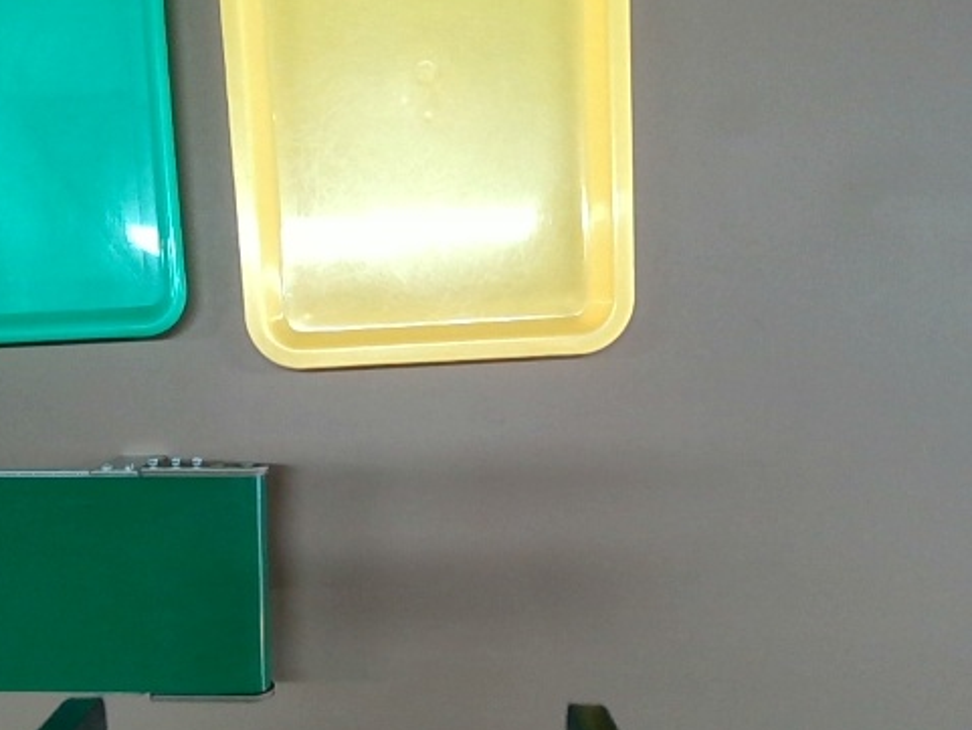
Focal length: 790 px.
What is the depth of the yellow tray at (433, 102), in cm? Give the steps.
Real span ≈ 26.6 cm
Opposite edges: (234, 159), (630, 152)
Span in the image = √((630 - 234)² + (159 - 152)²) = 396 px
Distance from the camera = focal length × real span / span in the image = 790 × 26.6 / 396 = 53.1 cm
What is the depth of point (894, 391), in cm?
55.8
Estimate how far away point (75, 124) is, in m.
0.541
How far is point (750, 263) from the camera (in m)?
0.547
